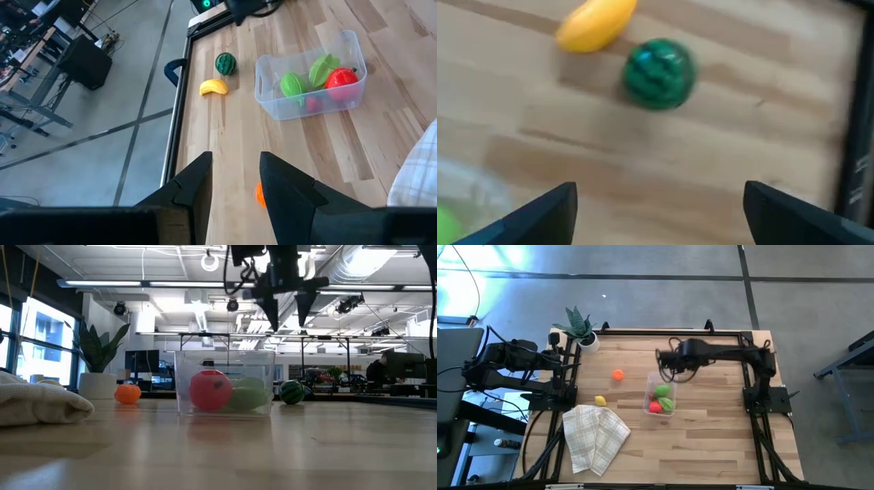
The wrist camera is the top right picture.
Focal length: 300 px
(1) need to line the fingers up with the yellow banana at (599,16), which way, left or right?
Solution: Left.
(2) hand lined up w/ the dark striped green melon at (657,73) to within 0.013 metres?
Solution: No
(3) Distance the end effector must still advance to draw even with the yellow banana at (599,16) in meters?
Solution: Around 0.170 metres forward.
